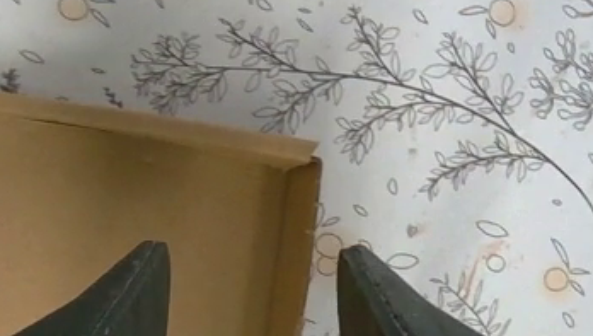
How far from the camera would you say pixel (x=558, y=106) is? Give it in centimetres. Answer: I'd say 24.8 cm.
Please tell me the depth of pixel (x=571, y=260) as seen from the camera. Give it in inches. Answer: Looks like 9.9 in.
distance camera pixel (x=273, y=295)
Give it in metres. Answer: 0.231 m, roughly.
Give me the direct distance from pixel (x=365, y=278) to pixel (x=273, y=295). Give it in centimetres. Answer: Around 11.5 cm, point to point.
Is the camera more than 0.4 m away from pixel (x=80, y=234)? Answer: No.
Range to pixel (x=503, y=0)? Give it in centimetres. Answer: I'd estimate 24.2 cm.
